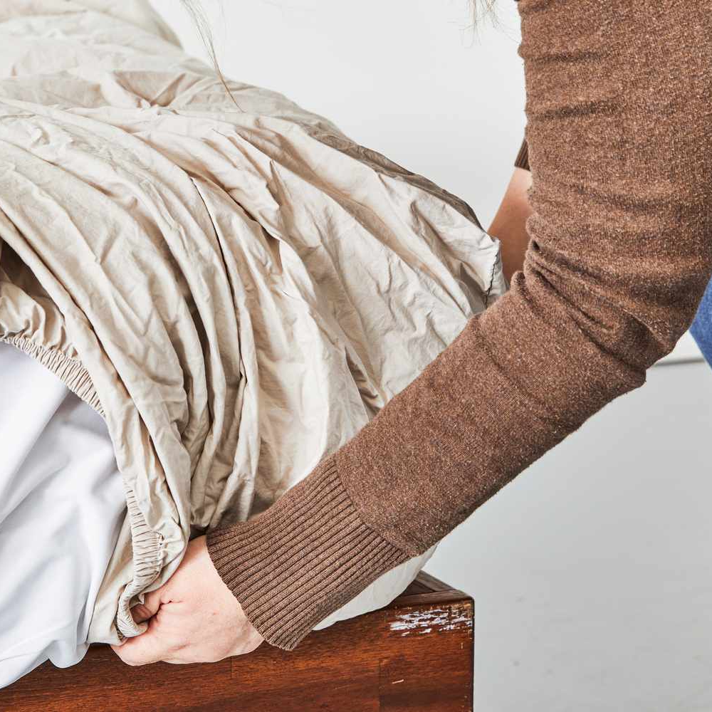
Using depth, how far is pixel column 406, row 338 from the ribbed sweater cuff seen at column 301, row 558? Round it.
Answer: approximately 18 cm
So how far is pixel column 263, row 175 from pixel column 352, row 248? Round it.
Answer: approximately 7 cm
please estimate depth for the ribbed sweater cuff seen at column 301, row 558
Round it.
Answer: approximately 82 cm
